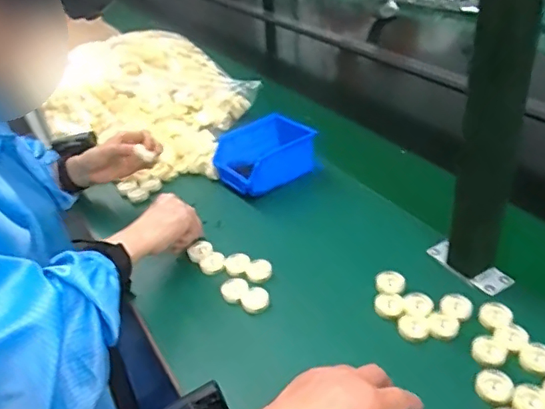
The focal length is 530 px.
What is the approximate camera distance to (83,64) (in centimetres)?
105.8

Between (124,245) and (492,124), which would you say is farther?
(124,245)

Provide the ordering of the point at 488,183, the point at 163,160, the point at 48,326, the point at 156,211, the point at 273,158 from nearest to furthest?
the point at 48,326, the point at 488,183, the point at 156,211, the point at 273,158, the point at 163,160

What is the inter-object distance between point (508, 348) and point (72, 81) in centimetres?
88.1

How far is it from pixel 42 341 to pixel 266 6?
2.554 meters

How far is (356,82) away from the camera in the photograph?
2.582m

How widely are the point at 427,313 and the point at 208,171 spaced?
43.5cm

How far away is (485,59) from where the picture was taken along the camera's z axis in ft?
1.662

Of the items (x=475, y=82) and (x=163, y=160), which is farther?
(x=163, y=160)

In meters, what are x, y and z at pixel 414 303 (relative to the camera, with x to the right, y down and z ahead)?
(0.160, 0.112, 0.593)

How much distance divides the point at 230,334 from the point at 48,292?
214mm

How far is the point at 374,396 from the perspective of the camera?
0.405 meters

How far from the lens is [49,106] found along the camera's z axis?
1019 millimetres

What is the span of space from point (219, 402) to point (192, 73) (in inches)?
32.61

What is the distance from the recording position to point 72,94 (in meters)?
1.005

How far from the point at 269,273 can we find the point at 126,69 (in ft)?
2.132

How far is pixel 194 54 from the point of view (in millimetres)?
1159

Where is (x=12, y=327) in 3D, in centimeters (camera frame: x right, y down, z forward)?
(-23.8, 11.3, 48.3)

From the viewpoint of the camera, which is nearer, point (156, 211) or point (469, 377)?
point (469, 377)

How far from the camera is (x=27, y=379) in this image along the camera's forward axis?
0.496 m

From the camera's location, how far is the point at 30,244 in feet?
1.968

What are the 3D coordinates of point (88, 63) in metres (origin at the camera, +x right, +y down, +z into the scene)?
(-0.367, -0.282, 1.050)

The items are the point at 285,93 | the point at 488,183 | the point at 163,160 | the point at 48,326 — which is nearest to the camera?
the point at 48,326
